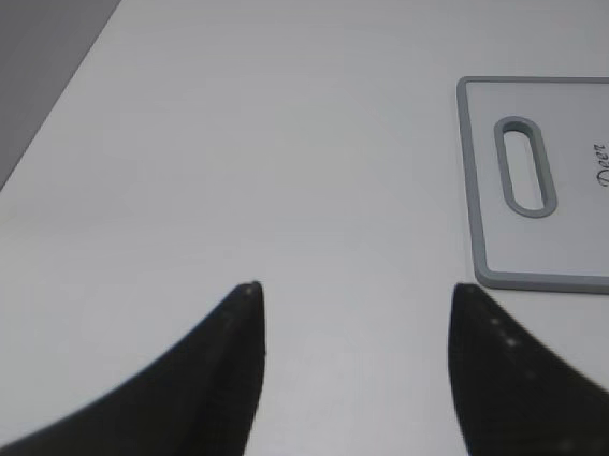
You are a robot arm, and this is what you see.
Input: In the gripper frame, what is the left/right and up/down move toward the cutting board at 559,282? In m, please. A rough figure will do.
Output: Shift 0.14 meters right and 0.12 meters down.
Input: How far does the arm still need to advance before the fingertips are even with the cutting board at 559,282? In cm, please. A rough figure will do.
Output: Still 22 centimeters.
